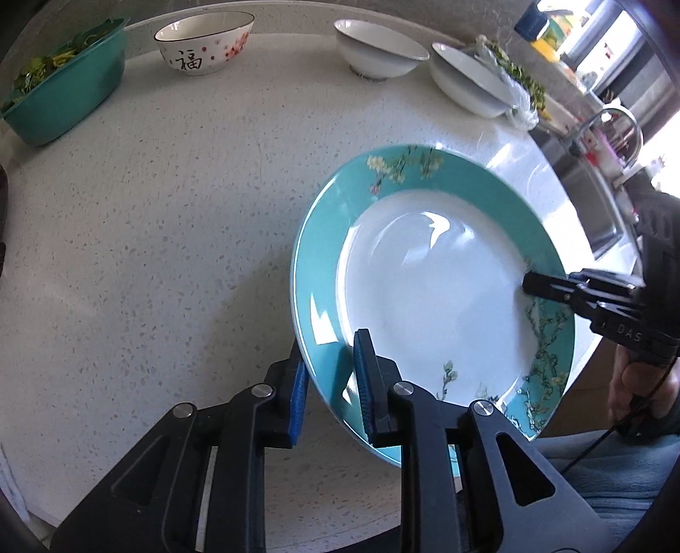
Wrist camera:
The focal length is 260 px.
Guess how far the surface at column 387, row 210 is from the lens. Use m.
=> 0.171 m
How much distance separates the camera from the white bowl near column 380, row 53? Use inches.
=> 9.0 in
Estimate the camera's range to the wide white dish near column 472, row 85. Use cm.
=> 27.4 cm
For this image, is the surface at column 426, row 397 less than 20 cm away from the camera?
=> Yes
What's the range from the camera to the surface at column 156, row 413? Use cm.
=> 13.1 cm
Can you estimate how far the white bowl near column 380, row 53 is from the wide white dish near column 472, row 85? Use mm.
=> 155 mm
